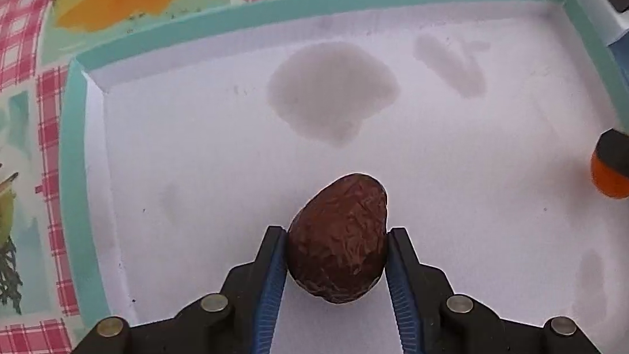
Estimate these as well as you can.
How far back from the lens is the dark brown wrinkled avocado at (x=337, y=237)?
4in.
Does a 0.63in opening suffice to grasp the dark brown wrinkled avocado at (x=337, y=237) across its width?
No.
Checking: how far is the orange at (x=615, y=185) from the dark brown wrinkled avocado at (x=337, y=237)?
6in.
